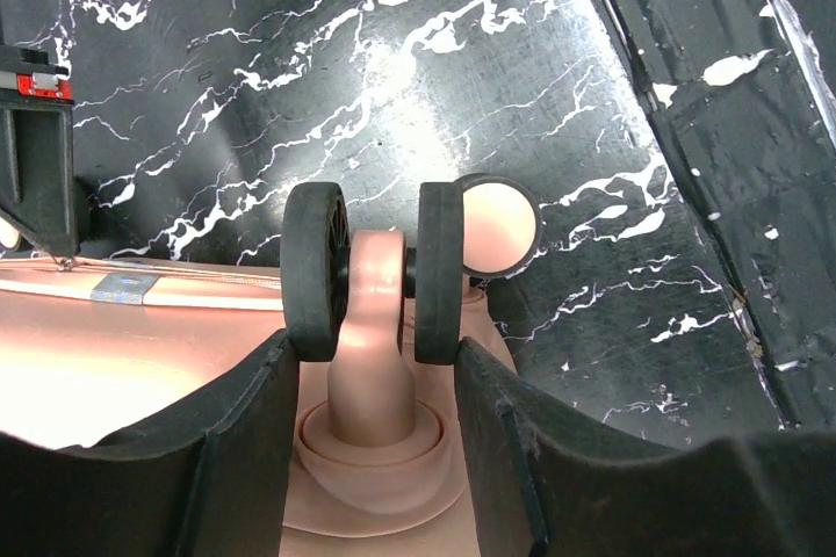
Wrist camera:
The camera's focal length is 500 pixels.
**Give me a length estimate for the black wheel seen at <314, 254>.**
4.9 cm

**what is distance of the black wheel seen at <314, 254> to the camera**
12.9 cm

